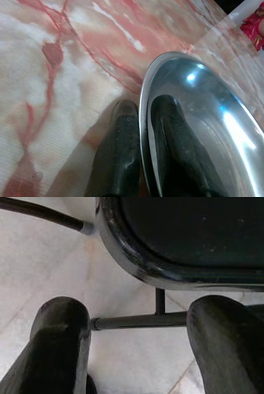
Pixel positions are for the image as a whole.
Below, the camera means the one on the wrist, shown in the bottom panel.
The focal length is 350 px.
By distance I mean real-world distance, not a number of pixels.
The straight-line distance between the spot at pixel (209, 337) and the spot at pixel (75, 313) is 3.5 centimeters.
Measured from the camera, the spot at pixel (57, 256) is 65.5 centimeters away.
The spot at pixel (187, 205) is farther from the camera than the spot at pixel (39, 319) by 18.3 centimeters.
